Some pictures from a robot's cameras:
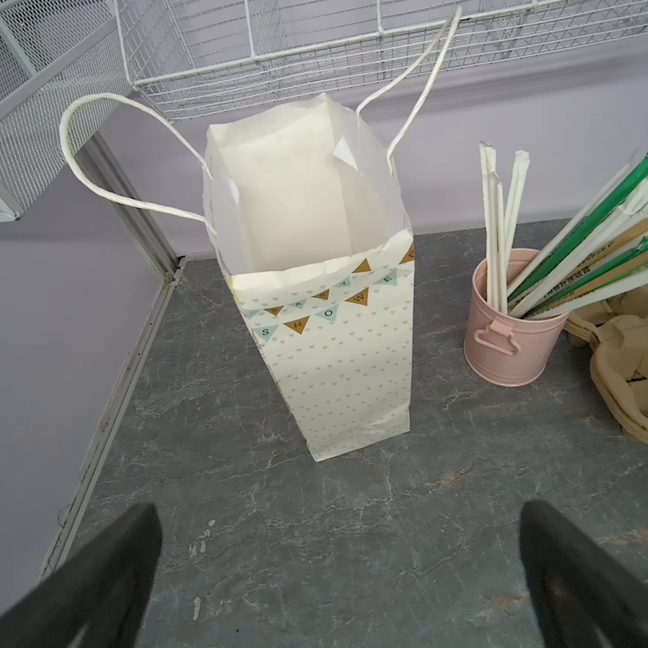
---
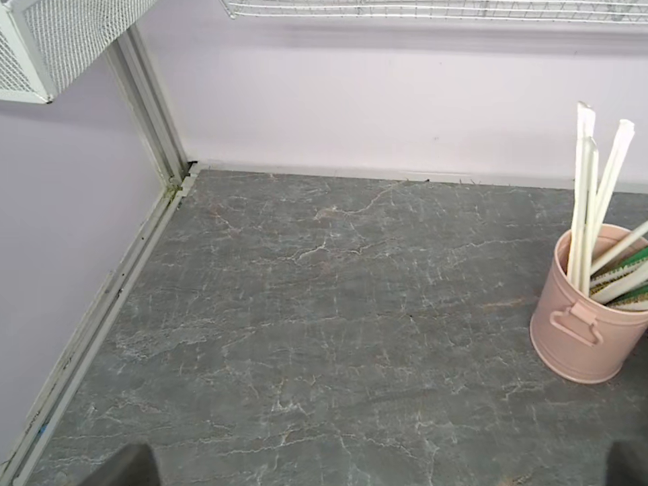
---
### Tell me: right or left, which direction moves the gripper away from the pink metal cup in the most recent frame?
left

